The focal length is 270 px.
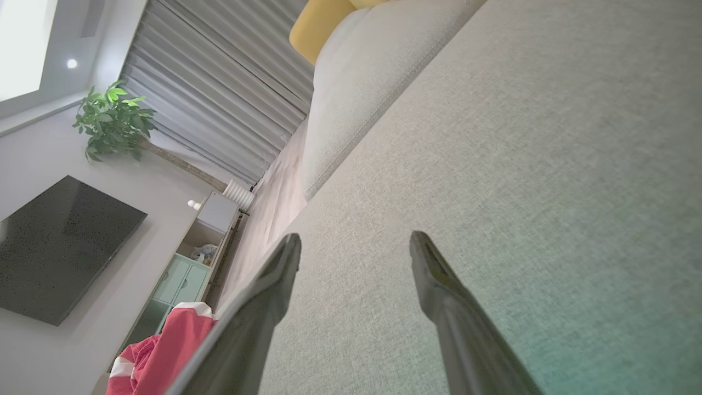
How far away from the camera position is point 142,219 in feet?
8.282

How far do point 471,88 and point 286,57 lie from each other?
359.9 cm

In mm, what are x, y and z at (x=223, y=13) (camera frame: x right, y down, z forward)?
(-1412, -2280, 2904)

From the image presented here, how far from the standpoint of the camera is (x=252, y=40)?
307.6 cm

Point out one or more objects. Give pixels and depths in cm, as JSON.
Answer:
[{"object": "plant", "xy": [112, 117], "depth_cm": 265.3}, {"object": "cabinet", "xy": [187, 274], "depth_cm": 221.0}, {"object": "TV", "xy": [60, 247], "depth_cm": 192.9}, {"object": "garment", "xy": [159, 350], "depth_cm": 38.5}]

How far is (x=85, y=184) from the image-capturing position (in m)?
2.356

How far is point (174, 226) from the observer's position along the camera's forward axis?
110.78 inches

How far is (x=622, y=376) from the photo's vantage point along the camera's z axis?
0.091m

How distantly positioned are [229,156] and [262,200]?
1334 millimetres

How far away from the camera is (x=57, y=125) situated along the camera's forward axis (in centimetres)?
260.7

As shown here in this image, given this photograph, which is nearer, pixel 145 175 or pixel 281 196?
pixel 281 196

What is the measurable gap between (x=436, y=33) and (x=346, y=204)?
413 millimetres

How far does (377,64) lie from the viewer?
0.606 meters

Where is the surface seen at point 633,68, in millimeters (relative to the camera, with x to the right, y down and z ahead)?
(146, -78, 130)

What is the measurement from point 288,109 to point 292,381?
3.755 metres

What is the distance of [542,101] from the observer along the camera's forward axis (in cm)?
16.5

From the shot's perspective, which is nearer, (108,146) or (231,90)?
(108,146)
